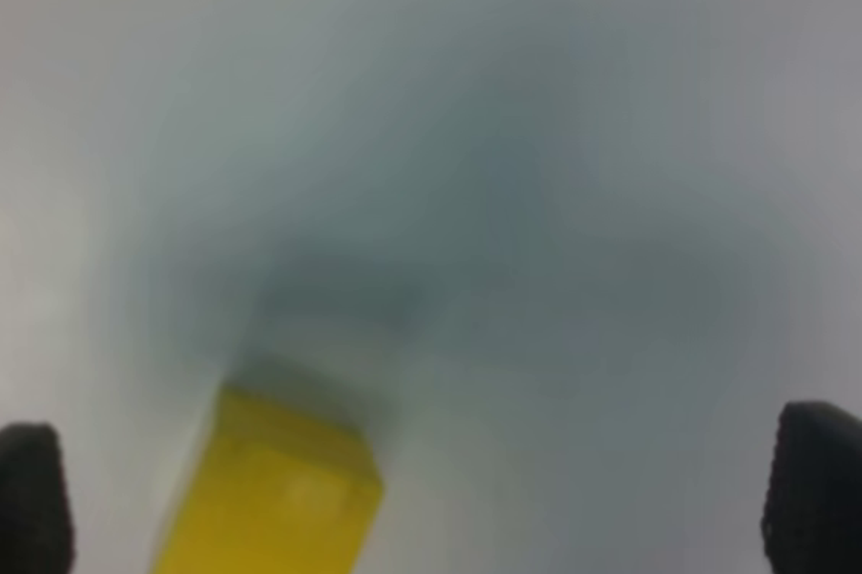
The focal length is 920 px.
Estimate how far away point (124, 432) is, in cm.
22.7
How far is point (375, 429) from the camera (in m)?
0.23
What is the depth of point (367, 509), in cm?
19.5
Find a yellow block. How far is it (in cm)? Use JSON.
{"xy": [286, 490], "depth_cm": 19.2}
